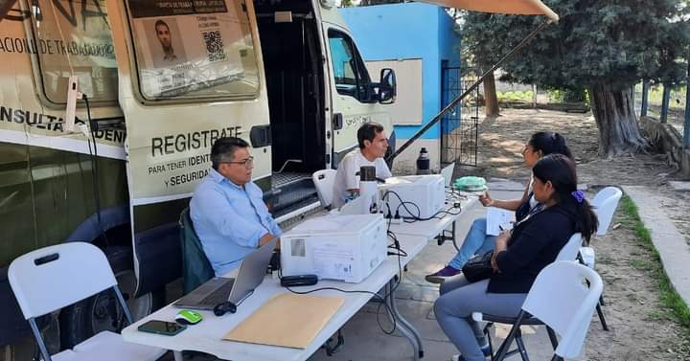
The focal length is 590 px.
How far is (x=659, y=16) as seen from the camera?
870cm

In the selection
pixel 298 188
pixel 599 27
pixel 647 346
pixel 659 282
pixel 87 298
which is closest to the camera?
pixel 87 298

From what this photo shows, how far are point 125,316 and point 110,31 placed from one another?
148cm

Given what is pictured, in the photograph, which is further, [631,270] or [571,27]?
[571,27]

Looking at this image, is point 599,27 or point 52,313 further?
point 599,27

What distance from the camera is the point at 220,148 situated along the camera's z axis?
314 cm

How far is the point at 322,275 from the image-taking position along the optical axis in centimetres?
247

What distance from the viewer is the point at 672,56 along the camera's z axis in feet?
29.3

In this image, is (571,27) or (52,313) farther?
(571,27)

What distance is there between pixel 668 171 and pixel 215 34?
25.3 ft

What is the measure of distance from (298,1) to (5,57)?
10.5 ft

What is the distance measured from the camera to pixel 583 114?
19469mm

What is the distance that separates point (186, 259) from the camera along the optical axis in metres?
3.10

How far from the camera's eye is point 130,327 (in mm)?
2080

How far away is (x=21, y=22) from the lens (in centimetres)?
250

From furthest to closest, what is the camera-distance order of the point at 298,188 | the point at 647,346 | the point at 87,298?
the point at 298,188 > the point at 647,346 > the point at 87,298

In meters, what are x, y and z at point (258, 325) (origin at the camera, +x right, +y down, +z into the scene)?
(-0.30, 0.50, 2.05)

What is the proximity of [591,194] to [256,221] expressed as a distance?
588 centimetres

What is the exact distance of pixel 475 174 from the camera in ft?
31.4

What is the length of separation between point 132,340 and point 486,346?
1852 millimetres

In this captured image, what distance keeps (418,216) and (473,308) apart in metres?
0.88

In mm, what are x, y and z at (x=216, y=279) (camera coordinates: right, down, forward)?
(-557, 427, 2551)

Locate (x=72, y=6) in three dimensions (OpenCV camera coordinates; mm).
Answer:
(-1286, -823, 2785)
